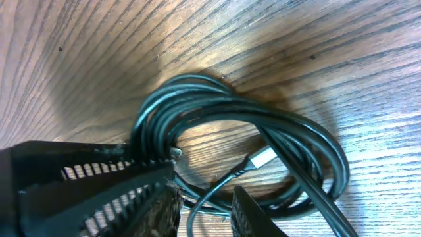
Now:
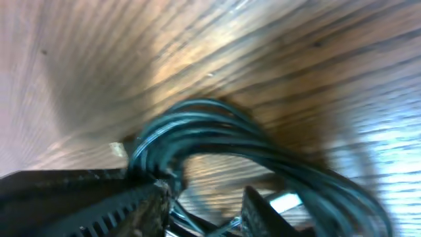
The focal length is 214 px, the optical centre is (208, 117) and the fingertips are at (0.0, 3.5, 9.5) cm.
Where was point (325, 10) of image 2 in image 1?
[320, 32]
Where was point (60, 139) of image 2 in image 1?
[66, 133]
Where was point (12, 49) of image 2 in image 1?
[26, 45]
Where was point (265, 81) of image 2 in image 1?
[269, 84]
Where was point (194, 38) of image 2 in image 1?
[211, 46]
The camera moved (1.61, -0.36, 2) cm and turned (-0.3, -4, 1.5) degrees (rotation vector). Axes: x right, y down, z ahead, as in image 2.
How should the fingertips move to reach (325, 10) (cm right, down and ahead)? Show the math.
Same point in image 1: (320, 32)
Lens distortion: small
With the camera's turn undone = (320, 32) rotated by (0.3, 4, -1.5) degrees = (338, 24)
Shift in y = 24 - 10 = 14 px
Pixels from centre = 24 - 117 = -93 px
Depth = (focal length · move down - pixels from centre · move ahead) / shift = (214 · (-0.36) - (-93) · 2) / 14 = (-77.04 - (-186)) / 14 = 108.96 / 14 = 7.8 cm
Right of the camera = (x - centre x) · depth / focal length = (325 - 208) · 7.8 / 214 = 4.3 cm
Down from the camera = (y - centre y) · depth / focal length = (10 - 117) · 7.8 / 214 = -3.9 cm
From the fingertips = (right, down, depth) - fingertips = (4.3, -3.9, 7.8) - (0.0, 3.5, 9.5) = (4.3, -7.4, -1.7) cm
If I closed now, would that point be between the fingertips? no
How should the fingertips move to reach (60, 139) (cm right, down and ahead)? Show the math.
Same point in image 1: (66, 133)
Lens distortion: small
With the camera's turn undone = (66, 133) rotated by (0.3, 4, -1.5) degrees = (87, 135)
Shift in x = 87 - 60 = 27 px
Pixels from centre = 87 - 208 = -121 px
Depth = (focal length · move right - pixels from centre · move ahead) / shift = (214 · 1.61 - (-121) · 2) / 27 = (344.54 - (-242)) / 27 = 586.54 / 27 = 21.7 cm
Right of the camera ≈ -15.2 cm
Down from the camera ≈ 2.3 cm
From the fingertips = (right, down, depth) - fingertips = (-15.2, 2.3, 21.7) - (0.0, 3.5, 9.5) = (-15.2, -1.2, 12.2) cm
If I closed now, would that point be between the fingertips? no
